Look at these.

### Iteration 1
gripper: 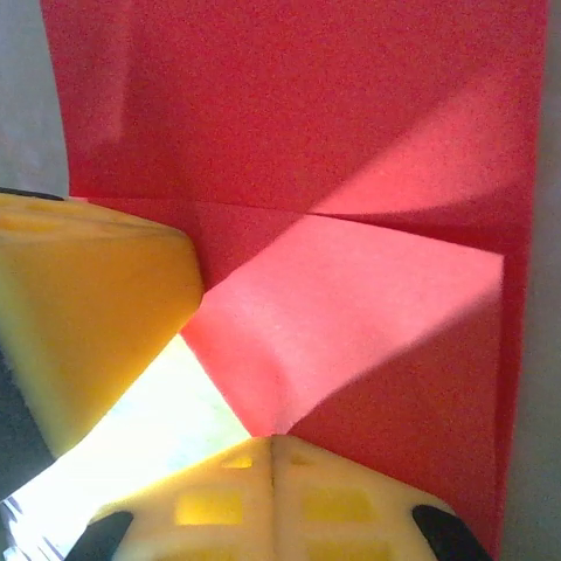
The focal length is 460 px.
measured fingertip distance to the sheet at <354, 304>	41 mm

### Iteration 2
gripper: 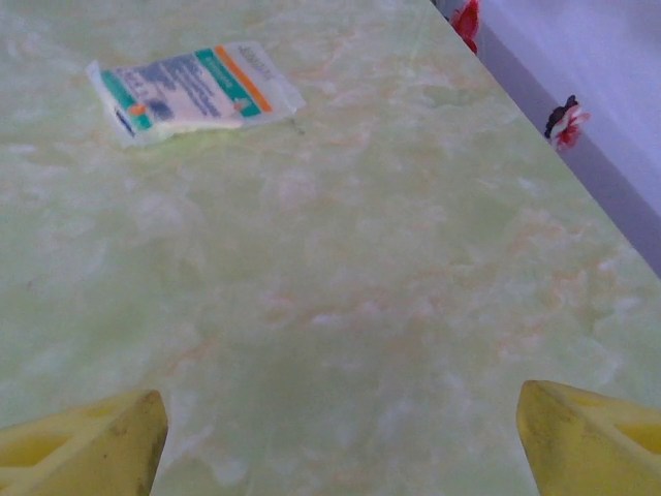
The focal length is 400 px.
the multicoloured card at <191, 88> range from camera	278 mm
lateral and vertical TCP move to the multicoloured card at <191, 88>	left 101 mm, up 57 mm
